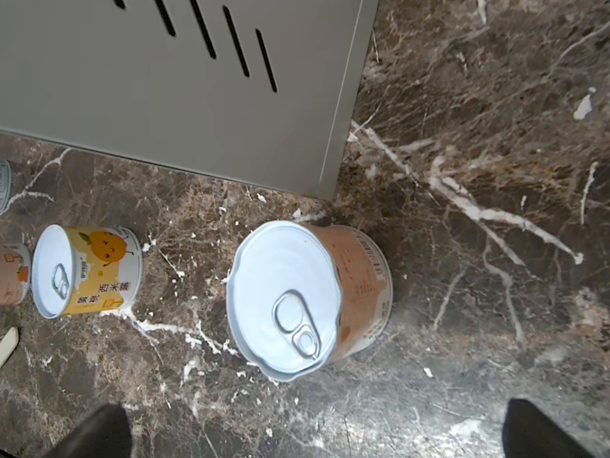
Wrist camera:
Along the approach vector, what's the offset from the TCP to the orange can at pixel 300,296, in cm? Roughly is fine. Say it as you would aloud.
nine centimetres

